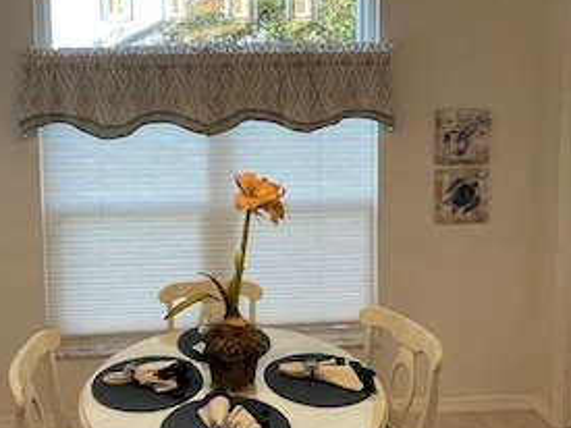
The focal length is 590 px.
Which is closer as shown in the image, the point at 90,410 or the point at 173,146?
the point at 90,410

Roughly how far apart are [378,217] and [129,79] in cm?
156

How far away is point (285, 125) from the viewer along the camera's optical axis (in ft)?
10.2

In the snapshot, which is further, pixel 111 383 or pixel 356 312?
pixel 356 312

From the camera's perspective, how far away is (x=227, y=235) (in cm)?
331

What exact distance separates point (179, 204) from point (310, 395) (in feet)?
4.88

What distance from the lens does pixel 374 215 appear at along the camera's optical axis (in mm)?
3425

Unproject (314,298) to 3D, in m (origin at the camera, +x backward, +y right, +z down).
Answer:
(-3.47, 0.14, 0.46)

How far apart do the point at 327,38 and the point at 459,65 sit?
0.75m

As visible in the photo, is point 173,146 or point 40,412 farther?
point 173,146

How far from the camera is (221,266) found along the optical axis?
3.34 m

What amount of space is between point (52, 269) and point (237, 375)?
1.59 meters

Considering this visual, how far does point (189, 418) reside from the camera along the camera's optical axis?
188 centimetres

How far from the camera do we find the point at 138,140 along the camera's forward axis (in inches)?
123

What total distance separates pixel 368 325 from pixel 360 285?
2.80 feet

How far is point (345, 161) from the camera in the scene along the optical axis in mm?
3368

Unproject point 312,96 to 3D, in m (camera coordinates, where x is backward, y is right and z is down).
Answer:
(-3.11, 0.13, -0.63)

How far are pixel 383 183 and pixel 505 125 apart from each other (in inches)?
29.8

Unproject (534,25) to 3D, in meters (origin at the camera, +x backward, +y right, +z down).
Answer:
(-3.33, 1.36, -1.05)

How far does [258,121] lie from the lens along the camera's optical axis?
3.16m

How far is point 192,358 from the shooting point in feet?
7.73
